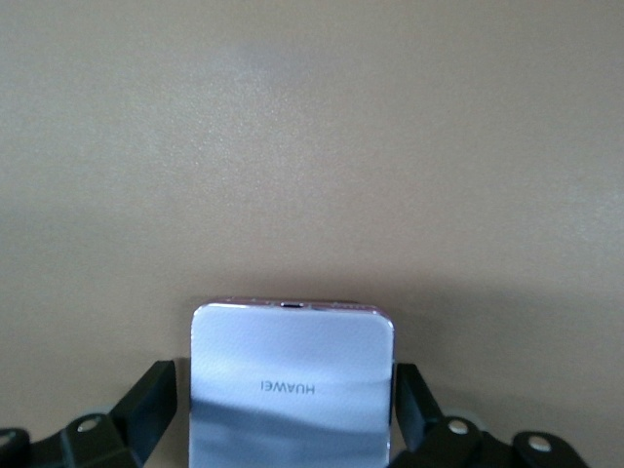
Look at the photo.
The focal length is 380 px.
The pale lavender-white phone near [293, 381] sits 3 cm from the gripper's fingertips.
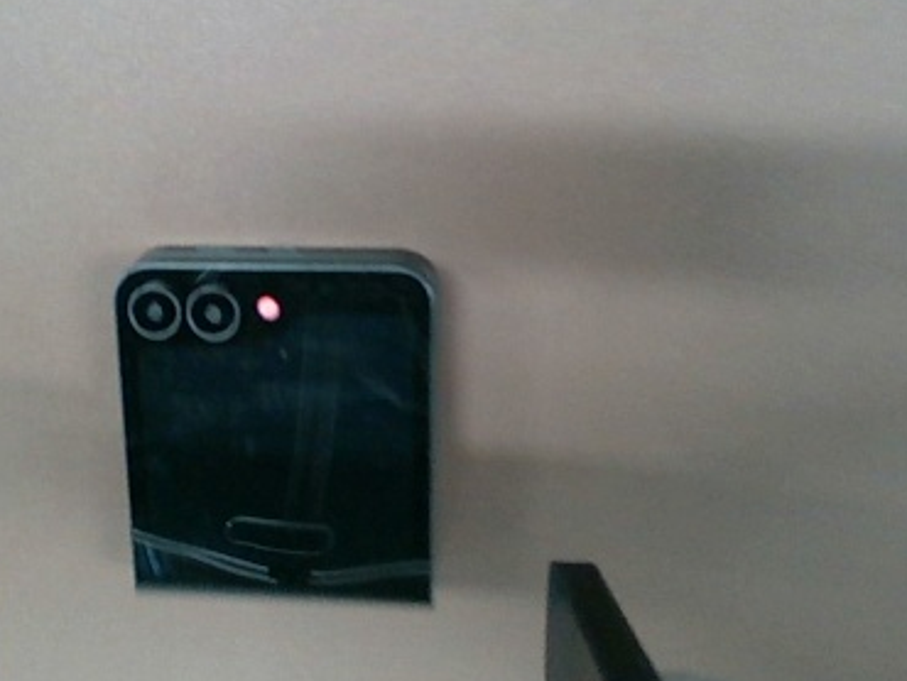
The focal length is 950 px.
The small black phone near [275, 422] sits 5 cm from the gripper's fingertips.
